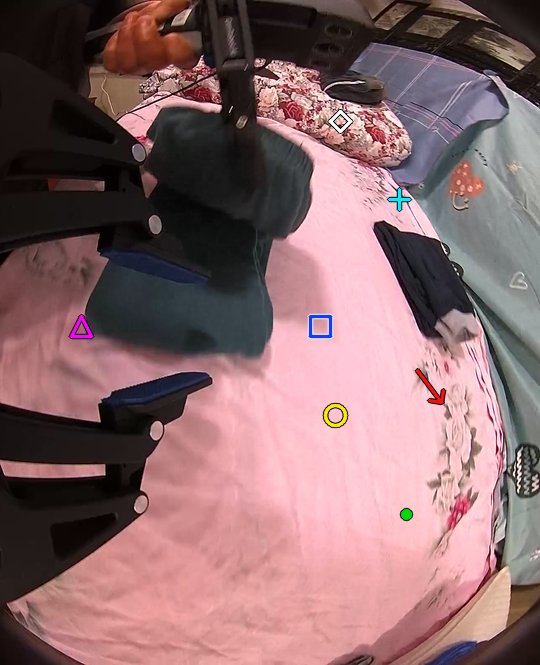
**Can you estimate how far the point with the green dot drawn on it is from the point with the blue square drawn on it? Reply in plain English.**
The distance is about 24.4 centimetres.

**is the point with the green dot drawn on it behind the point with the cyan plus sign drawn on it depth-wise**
No

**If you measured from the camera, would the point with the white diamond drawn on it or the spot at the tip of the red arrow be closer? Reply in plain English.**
The spot at the tip of the red arrow, by the look of it.

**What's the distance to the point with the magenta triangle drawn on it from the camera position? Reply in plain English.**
Around 13.6 centimetres.

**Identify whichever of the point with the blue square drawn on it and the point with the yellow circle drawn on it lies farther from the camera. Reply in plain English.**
The point with the blue square drawn on it sits farther back.

